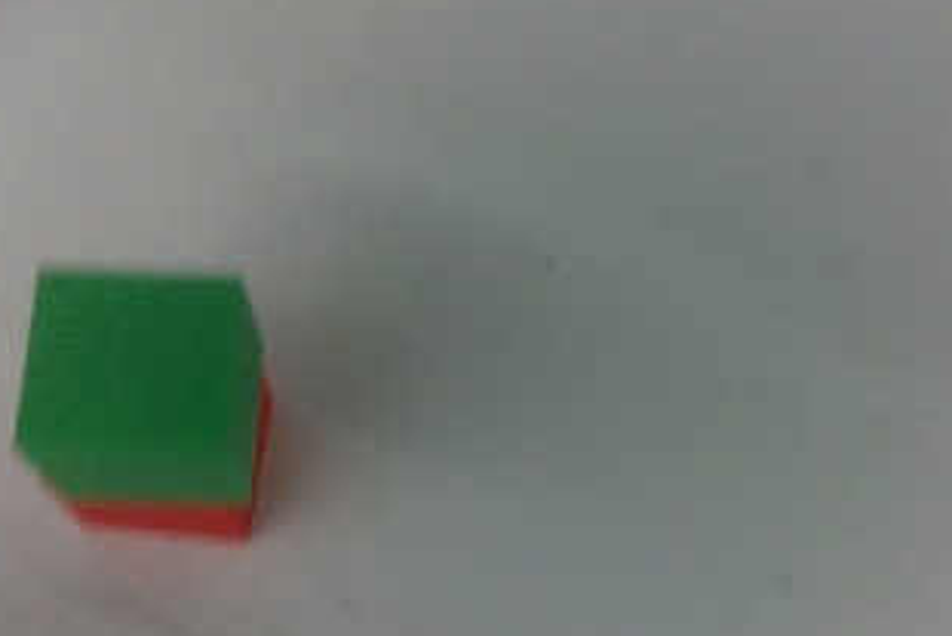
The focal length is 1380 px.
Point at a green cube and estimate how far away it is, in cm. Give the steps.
Pixel: (142, 370)
Endpoints: (21, 381), (258, 393)
Apparent size = √((258 - 21)² + (393 - 381)²) = 237 px
Actual size ≈ 5.9 cm
Depth = focal length · actual size / apparent size = 1380 · 5.9 / 237 = 34.4 cm
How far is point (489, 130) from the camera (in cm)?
51.2
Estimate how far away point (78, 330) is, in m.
0.358
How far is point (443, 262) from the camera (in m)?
0.489
